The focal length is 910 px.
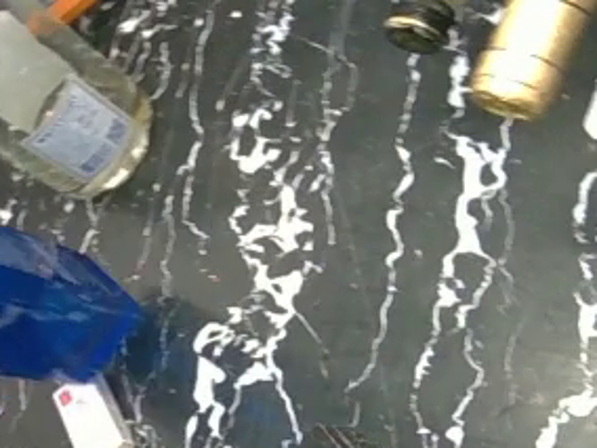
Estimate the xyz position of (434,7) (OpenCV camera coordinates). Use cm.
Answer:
(5.6, -9.4, 44.1)

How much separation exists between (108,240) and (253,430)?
16.4 cm

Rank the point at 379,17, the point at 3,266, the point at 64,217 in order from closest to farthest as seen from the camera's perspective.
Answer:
the point at 3,266 → the point at 379,17 → the point at 64,217

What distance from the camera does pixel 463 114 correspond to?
514 mm

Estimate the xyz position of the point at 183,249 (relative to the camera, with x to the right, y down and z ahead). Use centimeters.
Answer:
(-7.0, 1.5, 55.6)

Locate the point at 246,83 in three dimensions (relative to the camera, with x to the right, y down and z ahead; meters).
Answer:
(-0.034, -0.085, 0.578)

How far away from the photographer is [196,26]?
60.7 centimetres

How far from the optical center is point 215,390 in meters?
0.518

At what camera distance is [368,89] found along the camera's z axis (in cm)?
54.2

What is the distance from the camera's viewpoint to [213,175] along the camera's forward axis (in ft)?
1.853

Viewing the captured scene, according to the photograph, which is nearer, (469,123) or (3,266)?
(3,266)

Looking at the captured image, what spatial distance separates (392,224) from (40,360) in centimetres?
19.9

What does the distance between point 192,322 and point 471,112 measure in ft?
0.620

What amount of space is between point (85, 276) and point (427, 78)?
21.3 cm

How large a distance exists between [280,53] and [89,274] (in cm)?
18.5

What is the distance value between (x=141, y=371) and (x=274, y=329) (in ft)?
0.289

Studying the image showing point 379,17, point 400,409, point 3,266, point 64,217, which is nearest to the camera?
point 3,266

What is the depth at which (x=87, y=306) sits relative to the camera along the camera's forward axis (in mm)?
468

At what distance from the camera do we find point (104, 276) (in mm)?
504

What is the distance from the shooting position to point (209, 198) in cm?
56.0

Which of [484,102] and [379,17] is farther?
[379,17]

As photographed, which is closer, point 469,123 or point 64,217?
point 469,123

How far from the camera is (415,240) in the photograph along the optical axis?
501mm
